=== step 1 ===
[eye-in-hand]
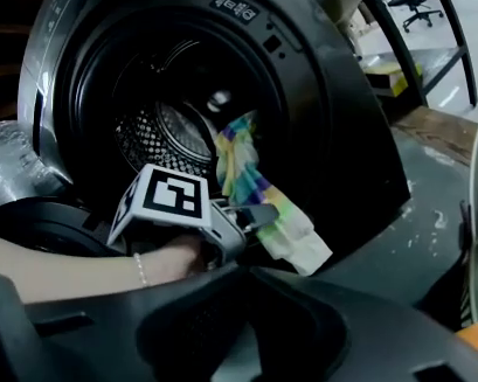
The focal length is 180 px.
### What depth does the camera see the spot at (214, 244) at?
15.4 centimeters

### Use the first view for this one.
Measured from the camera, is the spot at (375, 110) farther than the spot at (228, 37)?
yes

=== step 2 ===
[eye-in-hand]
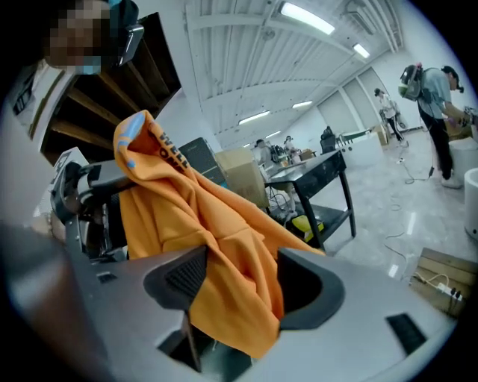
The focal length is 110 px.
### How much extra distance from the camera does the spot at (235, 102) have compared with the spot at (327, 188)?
52.0 centimeters

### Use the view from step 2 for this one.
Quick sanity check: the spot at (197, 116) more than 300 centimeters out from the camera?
no

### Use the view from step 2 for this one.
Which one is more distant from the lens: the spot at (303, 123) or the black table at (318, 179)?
the spot at (303, 123)

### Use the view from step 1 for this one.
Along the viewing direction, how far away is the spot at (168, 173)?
16.7 centimeters

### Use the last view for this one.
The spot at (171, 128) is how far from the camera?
139.2 centimeters

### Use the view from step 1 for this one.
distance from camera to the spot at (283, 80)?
20.0 centimeters

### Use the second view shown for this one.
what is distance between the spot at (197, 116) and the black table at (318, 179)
205.3 centimeters

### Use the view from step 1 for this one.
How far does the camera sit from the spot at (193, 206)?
15.6 centimeters

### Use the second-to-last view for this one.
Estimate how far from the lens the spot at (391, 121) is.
51.5 centimeters

